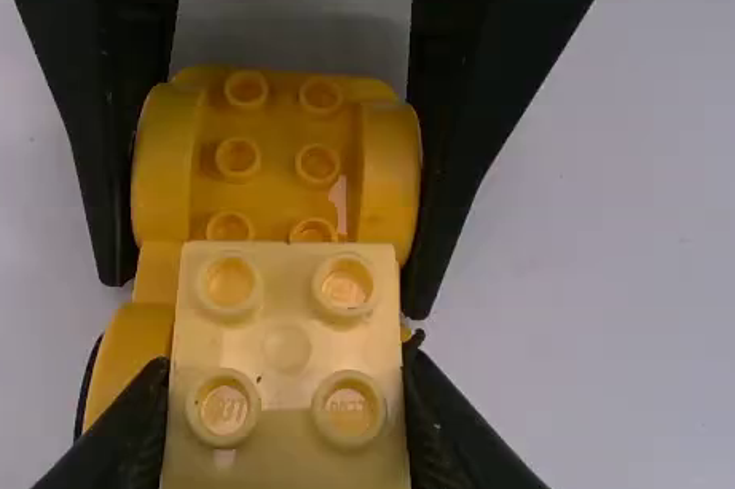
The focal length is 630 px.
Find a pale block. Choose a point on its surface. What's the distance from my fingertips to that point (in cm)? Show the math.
Where the fingertips would meet: pixel (287, 387), depth ≈ 9.5 cm
Pale block: pixel (287, 309), depth ≈ 8.8 cm
Ahead = object depth - fingertip depth = 8.8 - 9.5 = -0.7 cm
Right of the fingertips ≈ 0.0 cm
Down from the fingertips ≈ -1.4 cm
Total distance = √(ahead² + right² + down²) = √((-0.7)² + 0.0² + (-1.4)²) = 1.6 cm
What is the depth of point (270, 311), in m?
0.088
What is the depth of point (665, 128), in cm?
16.5
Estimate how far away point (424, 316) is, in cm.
13.1
